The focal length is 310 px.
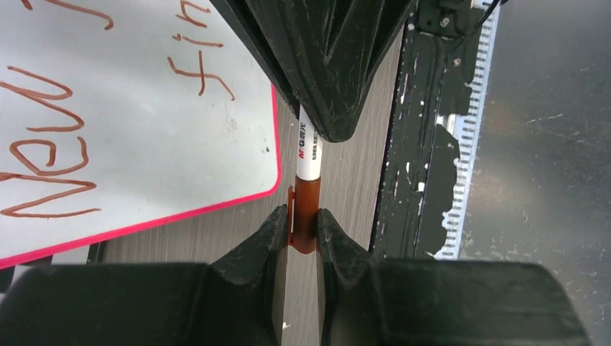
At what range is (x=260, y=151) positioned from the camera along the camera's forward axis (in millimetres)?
357

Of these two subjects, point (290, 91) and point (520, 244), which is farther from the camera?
point (520, 244)

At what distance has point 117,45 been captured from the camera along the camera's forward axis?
23.3cm

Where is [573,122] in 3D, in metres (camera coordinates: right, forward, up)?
(0.396, 0.454, 0.077)

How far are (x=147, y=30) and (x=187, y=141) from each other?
9.5cm

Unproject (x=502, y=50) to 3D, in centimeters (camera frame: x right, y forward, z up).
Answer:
(27.7, 43.2, 17.4)

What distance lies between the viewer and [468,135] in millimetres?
432

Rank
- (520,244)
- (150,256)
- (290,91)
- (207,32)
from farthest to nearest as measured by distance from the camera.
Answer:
(520,244)
(150,256)
(207,32)
(290,91)

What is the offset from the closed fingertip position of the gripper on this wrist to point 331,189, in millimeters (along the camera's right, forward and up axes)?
(37, 265, -2)

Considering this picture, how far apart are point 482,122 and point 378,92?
0.157m

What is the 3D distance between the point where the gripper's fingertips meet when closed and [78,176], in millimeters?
170

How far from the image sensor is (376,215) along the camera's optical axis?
1.405ft

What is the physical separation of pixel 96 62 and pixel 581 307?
2.256 feet

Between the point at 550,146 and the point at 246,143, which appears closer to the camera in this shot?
the point at 246,143

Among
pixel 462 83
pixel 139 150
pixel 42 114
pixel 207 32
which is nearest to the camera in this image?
pixel 42 114

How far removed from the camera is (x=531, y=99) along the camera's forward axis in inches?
17.42

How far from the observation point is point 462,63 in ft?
1.390

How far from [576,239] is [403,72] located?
367mm

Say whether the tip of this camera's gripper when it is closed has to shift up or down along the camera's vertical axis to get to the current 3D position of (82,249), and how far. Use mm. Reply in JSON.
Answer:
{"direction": "down", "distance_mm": 69}

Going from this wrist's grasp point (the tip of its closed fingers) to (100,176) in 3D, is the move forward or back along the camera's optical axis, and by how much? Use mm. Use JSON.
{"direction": "forward", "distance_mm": 77}

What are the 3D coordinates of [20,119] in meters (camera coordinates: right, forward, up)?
(-0.176, 0.190, 0.034)

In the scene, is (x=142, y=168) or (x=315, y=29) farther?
(x=142, y=168)

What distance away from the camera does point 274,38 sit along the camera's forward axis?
8.4 cm

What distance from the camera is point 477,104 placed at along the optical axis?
431 millimetres

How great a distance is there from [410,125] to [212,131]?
0.263m

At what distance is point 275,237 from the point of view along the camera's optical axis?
102 mm

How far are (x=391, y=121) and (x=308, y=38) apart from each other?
1.182 ft
